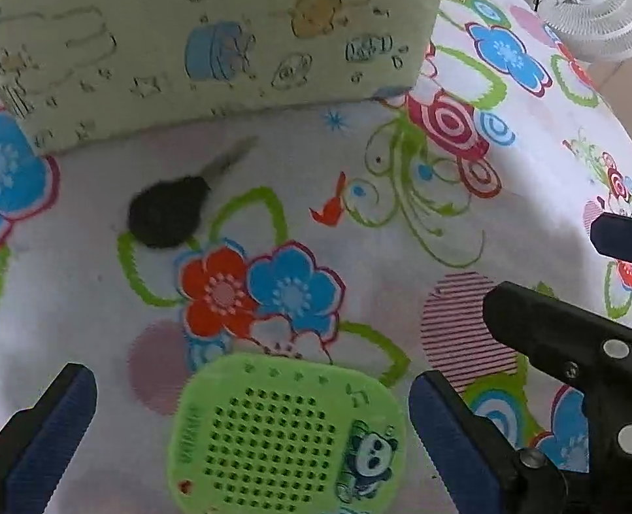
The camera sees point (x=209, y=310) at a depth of 0.158 meters.
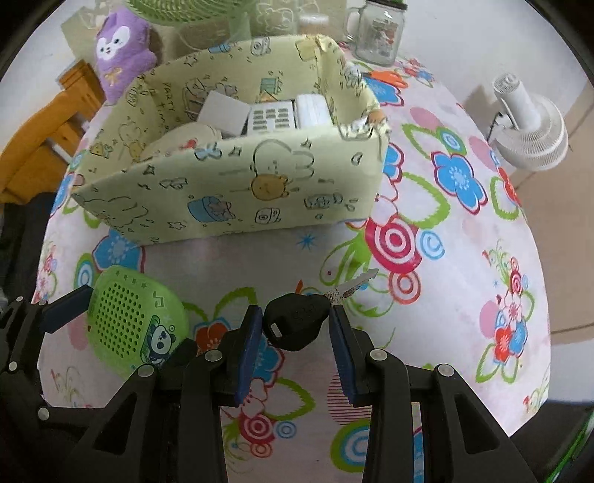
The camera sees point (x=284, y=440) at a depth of 0.131 meters.
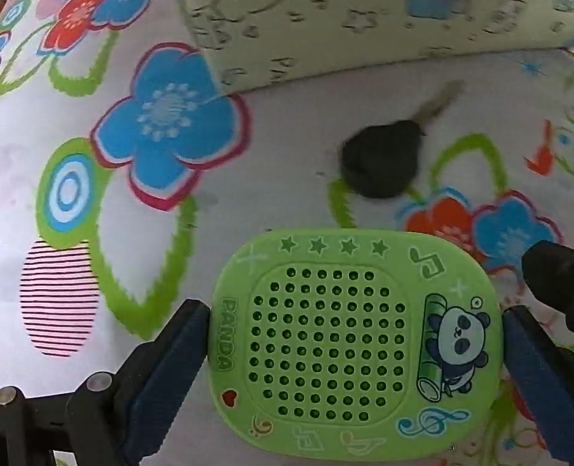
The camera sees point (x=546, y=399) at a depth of 0.069 meters.
